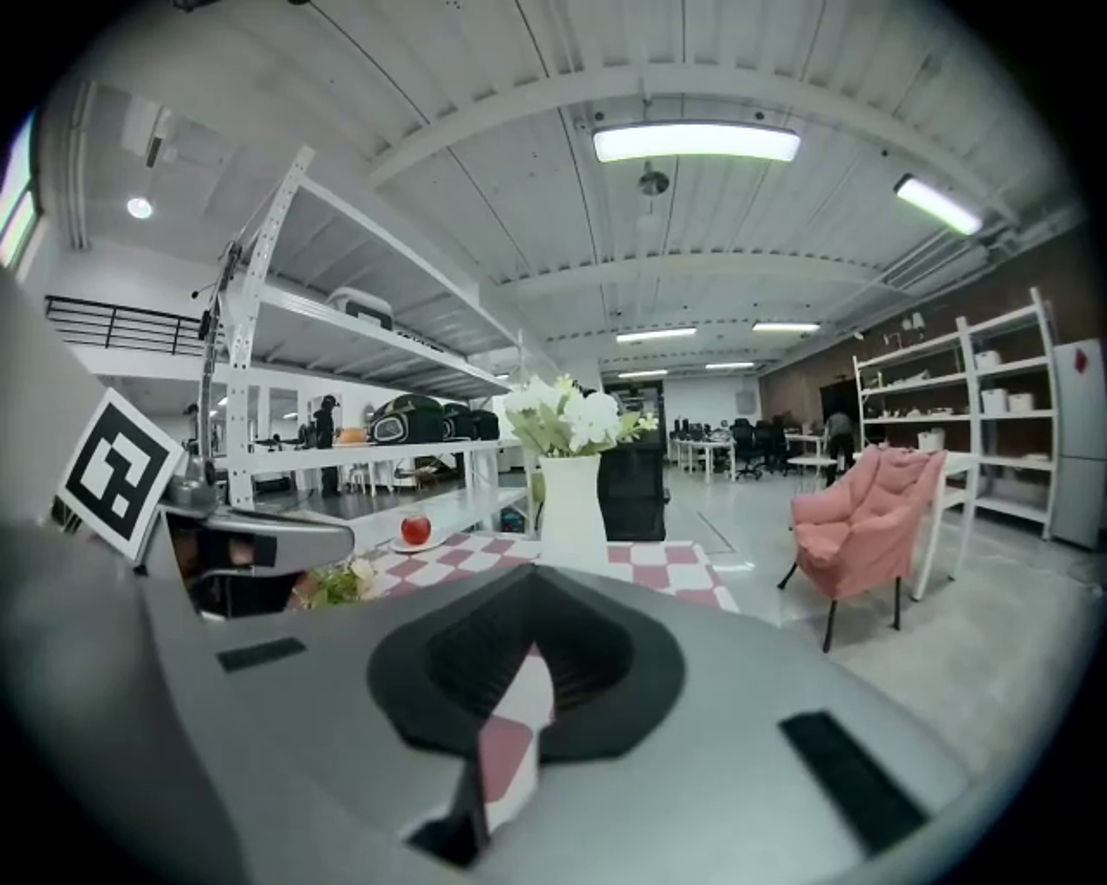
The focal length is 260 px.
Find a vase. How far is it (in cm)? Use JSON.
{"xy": [571, 510], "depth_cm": 30.1}
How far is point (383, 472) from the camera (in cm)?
401.9
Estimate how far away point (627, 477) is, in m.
1.39
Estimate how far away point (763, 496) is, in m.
3.00
